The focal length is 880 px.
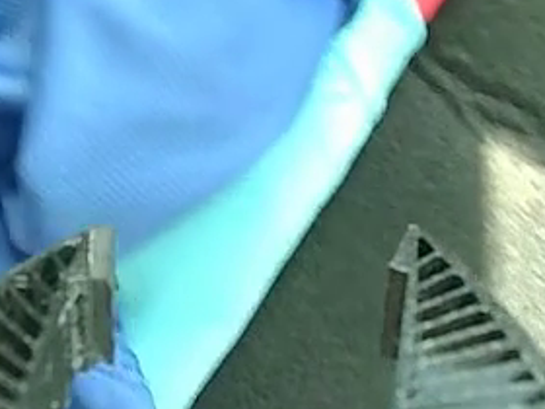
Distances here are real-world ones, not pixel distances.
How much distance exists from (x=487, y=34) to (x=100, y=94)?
0.126m

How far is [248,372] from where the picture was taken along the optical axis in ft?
0.841

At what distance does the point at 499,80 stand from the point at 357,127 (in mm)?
48

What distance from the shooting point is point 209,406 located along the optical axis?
256 mm

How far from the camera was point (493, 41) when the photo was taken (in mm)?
266

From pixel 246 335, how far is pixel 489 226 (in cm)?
7.5

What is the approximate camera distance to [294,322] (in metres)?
0.256

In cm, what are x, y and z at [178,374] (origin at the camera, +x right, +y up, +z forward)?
(-2.6, -4.6, 24.8)

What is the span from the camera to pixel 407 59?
0.854 ft

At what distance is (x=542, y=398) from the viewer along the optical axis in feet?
0.321

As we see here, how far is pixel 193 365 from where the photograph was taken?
0.816 ft

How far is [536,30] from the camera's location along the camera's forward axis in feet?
0.870

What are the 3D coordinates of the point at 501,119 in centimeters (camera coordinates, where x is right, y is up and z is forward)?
(6.6, 2.5, 26.5)

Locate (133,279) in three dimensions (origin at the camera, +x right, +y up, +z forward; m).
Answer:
(-0.038, -0.021, 0.243)

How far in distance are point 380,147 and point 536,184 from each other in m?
0.044

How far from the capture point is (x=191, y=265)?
245mm

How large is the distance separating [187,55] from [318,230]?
79 millimetres

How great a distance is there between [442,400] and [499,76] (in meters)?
0.186
